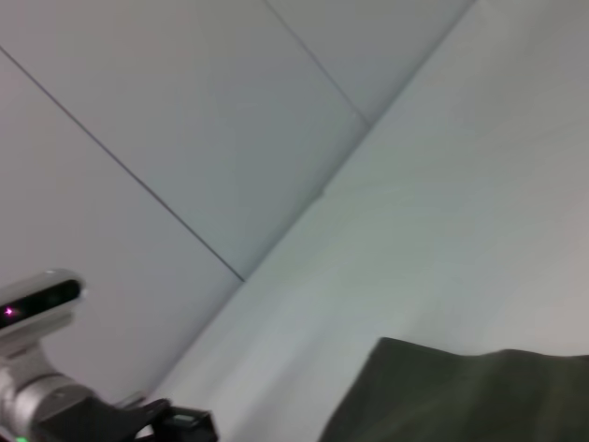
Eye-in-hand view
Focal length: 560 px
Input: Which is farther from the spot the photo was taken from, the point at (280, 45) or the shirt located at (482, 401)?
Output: The point at (280, 45)
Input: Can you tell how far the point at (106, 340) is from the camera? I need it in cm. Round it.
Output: 86 cm
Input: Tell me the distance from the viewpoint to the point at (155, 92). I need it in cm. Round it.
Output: 92 cm
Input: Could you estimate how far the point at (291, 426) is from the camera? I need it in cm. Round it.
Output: 50 cm
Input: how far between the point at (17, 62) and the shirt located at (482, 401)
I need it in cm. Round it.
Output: 80 cm
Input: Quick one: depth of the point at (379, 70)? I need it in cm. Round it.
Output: 109 cm
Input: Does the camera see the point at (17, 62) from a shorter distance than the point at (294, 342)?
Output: No
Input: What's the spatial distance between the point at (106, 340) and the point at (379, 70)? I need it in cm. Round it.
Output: 68 cm
